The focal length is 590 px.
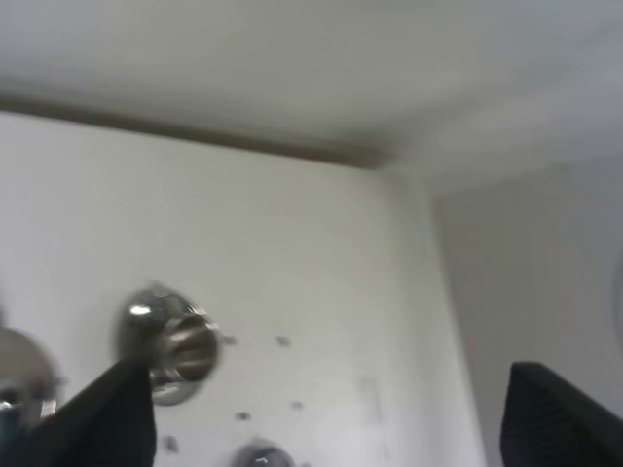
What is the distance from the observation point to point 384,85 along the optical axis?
2.072ft

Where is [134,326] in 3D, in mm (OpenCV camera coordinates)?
(-144, 78, 488)

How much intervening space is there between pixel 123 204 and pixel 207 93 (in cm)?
15.4

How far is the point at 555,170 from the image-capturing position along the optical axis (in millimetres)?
910

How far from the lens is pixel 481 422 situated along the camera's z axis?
92.6 centimetres

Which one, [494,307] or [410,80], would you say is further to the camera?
[494,307]

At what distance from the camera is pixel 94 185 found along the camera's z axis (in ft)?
1.64

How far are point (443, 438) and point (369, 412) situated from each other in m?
0.18

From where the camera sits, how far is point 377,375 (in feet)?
2.46

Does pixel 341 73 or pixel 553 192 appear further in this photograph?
pixel 553 192

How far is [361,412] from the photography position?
711mm

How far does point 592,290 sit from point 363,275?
0.34 metres

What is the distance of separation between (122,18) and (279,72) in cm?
16.5

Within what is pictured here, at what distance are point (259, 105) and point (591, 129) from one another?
51.8 centimetres

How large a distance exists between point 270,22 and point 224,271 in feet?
0.79

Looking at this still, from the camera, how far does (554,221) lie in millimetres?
900

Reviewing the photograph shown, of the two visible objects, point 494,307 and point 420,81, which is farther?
point 494,307

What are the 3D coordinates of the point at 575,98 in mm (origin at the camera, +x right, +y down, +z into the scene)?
(325, -163, 734)

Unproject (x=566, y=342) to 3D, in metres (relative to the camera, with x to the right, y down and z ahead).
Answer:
(0.370, 0.162, 0.867)

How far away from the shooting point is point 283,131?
732 mm

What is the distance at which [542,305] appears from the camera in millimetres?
895
